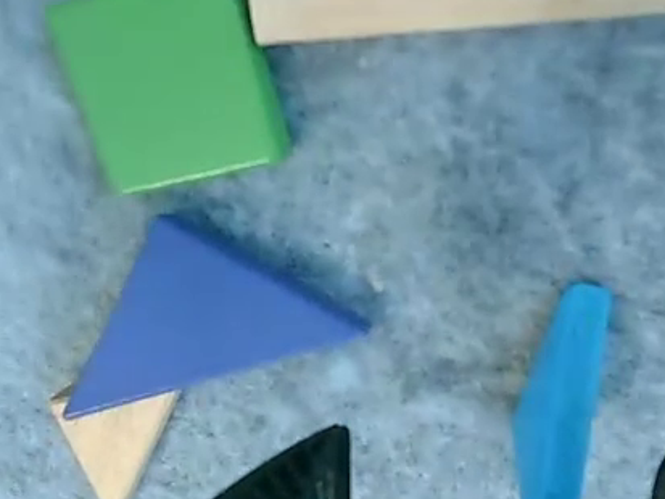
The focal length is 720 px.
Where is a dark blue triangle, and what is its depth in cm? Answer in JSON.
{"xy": [205, 316], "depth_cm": 14.3}
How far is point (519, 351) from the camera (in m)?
0.144
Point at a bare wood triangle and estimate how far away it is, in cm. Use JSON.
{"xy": [115, 443], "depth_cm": 16.4}
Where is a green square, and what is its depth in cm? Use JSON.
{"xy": [166, 71], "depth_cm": 12.7}
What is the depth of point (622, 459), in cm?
14.9
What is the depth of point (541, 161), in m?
0.130
